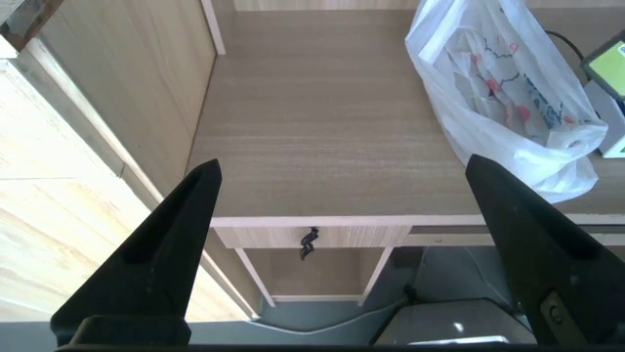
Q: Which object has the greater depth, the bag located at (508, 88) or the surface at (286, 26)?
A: the surface at (286, 26)
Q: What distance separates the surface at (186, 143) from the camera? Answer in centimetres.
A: 43.5 cm
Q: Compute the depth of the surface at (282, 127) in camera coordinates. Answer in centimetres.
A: 47.8 cm
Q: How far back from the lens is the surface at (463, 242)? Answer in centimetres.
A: 52.3 cm
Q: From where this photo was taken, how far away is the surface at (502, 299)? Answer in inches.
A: 39.9 in
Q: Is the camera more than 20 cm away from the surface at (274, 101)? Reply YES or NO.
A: YES
